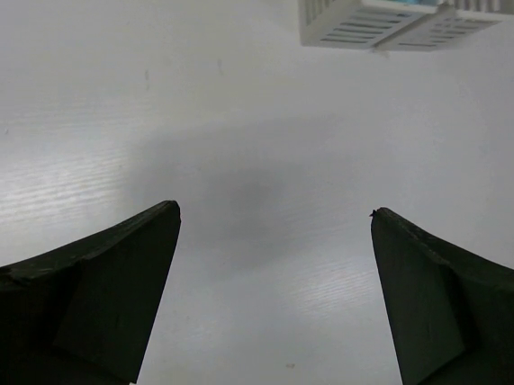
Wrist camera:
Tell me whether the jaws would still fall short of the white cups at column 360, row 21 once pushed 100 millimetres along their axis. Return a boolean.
True
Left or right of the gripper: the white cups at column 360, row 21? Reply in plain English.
Should be right.
